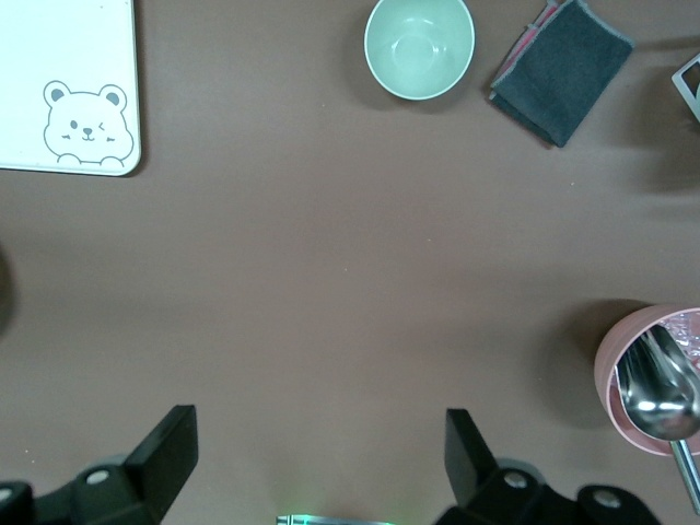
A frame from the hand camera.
Does this frame include the pink cup? (Y/N)
Y
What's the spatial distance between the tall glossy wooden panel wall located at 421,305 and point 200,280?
This image doesn't seem to have a tall glossy wooden panel wall in it.
